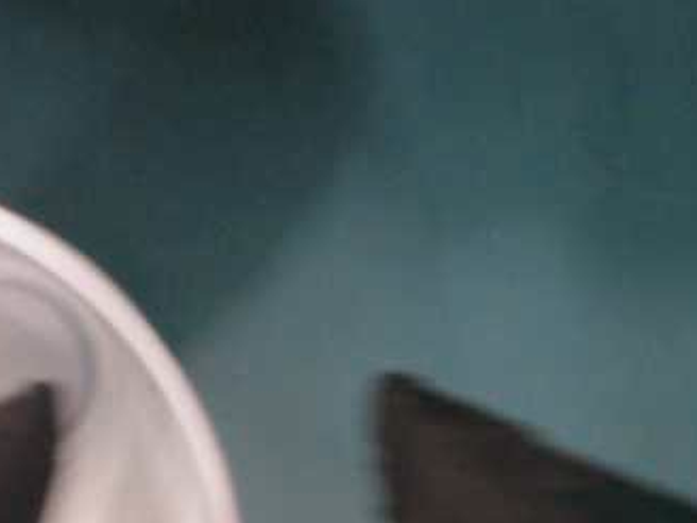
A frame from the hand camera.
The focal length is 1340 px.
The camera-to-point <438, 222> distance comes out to 0.20 meters.
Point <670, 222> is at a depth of 0.20 meters.
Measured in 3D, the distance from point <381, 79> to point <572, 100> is 0.03 meters.
